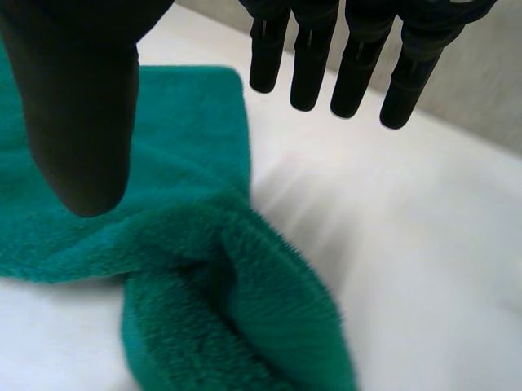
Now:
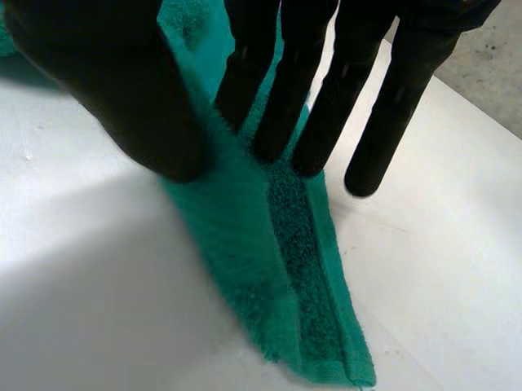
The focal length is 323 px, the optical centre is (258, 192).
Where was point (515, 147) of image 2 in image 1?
[437, 137]
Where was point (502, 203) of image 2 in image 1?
[420, 211]
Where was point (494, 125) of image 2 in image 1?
[416, 118]
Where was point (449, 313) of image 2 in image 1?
[365, 361]
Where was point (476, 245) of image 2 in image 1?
[393, 273]
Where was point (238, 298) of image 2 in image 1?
out of view
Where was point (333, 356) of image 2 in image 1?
out of view
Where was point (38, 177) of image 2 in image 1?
out of view
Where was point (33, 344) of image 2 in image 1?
out of view
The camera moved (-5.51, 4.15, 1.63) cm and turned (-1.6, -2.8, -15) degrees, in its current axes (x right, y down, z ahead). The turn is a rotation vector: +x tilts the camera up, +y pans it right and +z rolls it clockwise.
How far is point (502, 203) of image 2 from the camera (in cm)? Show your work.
In image 1: (420, 211)
Lens distortion: small
With the camera's turn undone = (420, 211) rotated by (1.6, 2.8, 15) degrees = (430, 247)
Parallax in x = 430 - 502 = -72 px
Pixels from centre = 430 - 258 = 172 px
Depth = (focal length * move right - pixels from centre * move ahead) / parallax = (323 * (-5.51) - 172 * 1.63) / (-72) = (-1779.73 - 280.36) / (-72) = -2060.09 / (-72) = 28.6 cm
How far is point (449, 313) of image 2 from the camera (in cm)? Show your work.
In image 1: (365, 361)
Lens distortion: small
With the camera's turn undone = (365, 361) rotated by (1.6, 2.8, 15) degrees = (334, 376)
Parallax in x = 334 - 449 = -115 px
Pixels from centre = 334 - 258 = 76 px
Depth = (focal length * move right - pixels from centre * move ahead) / parallax = (323 * (-5.51) - 76 * 1.63) / (-115) = (-1779.73 - 123.88) / (-115) = -1903.61 / (-115) = 16.6 cm
